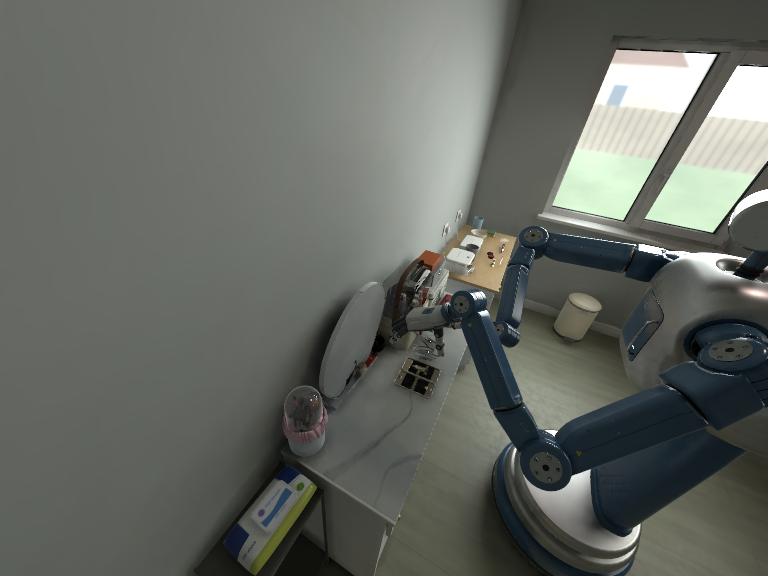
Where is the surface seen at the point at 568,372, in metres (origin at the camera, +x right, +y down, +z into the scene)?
(1.439, 0.659, 2.313)

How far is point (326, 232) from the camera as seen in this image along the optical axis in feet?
2.641

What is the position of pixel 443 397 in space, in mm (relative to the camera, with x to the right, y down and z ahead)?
(230, 423, 1145)

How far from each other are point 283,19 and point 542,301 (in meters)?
2.989

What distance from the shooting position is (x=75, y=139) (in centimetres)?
32.2

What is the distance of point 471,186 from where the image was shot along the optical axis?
8.157 feet

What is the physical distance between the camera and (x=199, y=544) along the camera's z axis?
75.0 cm

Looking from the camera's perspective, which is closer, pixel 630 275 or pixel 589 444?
pixel 589 444

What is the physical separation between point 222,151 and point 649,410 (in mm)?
996

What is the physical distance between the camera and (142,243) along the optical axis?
41.3 centimetres

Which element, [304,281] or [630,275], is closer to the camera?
[304,281]

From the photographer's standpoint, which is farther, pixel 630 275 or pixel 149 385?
pixel 630 275

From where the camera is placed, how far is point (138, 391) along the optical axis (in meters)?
0.477

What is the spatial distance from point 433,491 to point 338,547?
58.3 centimetres

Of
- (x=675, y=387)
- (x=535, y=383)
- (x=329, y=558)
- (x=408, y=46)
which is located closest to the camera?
(x=675, y=387)

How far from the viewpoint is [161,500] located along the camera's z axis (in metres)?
0.593

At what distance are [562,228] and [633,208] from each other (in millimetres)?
485

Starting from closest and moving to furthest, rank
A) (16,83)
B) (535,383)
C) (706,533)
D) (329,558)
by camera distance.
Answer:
(16,83), (329,558), (706,533), (535,383)

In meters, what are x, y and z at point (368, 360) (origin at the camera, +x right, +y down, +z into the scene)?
(-0.064, 0.300, 1.227)

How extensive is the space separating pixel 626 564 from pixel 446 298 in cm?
129.6

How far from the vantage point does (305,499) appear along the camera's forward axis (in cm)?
83.5

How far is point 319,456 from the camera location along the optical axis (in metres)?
0.928

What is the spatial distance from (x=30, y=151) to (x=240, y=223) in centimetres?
26.7
